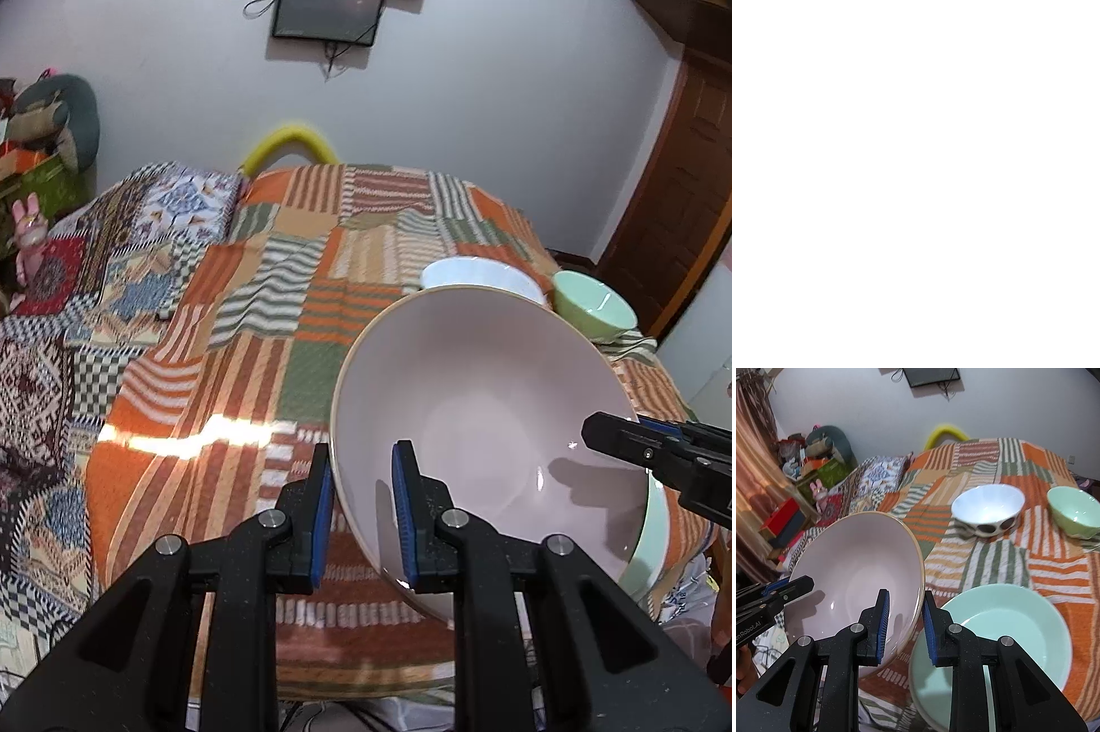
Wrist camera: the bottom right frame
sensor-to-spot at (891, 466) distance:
0.73 m.
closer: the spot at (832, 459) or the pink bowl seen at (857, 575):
The pink bowl seen at (857, 575).
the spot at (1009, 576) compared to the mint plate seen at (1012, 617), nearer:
The mint plate seen at (1012, 617).
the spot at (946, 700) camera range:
0.13 m.
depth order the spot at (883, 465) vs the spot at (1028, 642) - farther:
The spot at (883, 465).
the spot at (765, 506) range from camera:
1.09 m.
